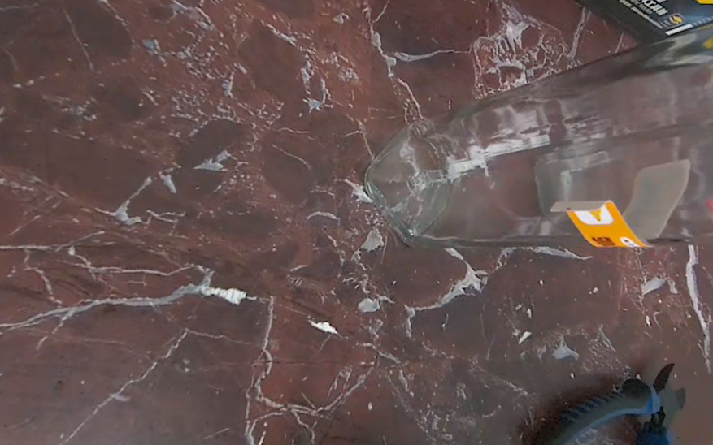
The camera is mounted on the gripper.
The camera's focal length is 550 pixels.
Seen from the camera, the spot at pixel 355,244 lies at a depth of 29.2 centimeters.
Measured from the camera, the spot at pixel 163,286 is 24.3 centimeters away.
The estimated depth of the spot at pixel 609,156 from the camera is 17.9 centimeters.
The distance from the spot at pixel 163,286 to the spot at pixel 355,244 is 9.8 centimeters.
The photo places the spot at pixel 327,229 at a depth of 28.4 centimeters.
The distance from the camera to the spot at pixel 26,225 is 21.8 centimeters.
